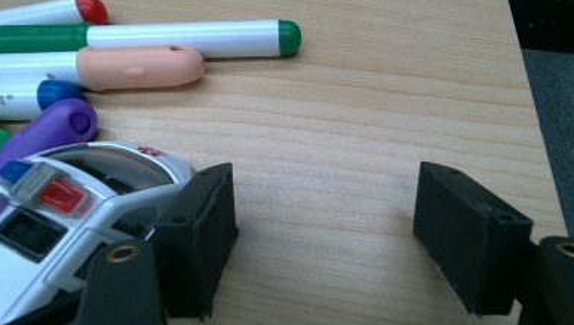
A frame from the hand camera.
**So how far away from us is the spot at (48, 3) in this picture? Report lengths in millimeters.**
Around 150 millimeters.

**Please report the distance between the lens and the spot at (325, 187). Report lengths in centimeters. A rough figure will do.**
Maybe 12 centimeters.

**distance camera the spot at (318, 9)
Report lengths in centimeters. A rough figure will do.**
Around 17 centimeters.

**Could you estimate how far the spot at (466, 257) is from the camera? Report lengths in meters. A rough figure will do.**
That's 0.07 meters.

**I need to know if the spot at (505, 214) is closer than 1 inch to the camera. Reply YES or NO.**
NO

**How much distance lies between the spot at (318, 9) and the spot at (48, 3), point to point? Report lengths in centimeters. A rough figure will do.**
About 13 centimeters, straight-line.

